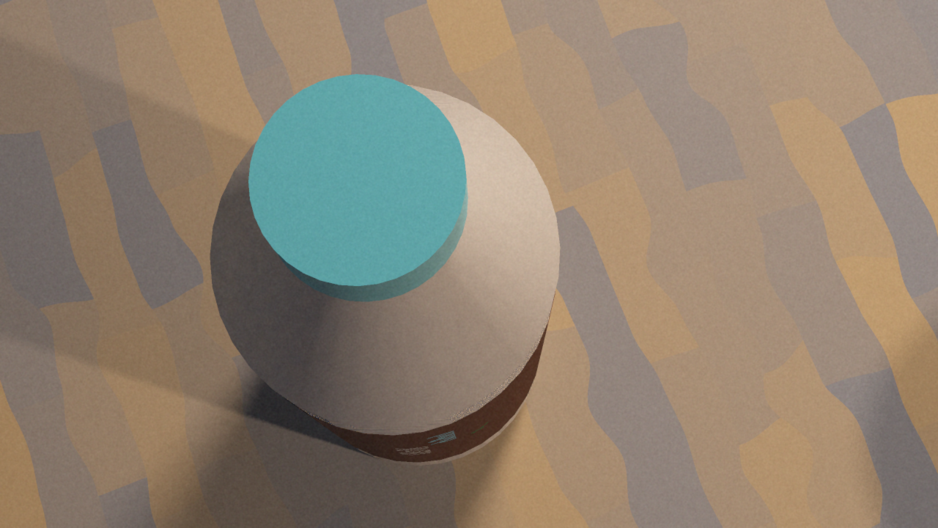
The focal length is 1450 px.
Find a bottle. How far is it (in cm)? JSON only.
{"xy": [389, 266], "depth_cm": 19.7}
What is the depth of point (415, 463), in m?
0.351
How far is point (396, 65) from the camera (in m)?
0.377
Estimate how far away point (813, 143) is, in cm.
37.1
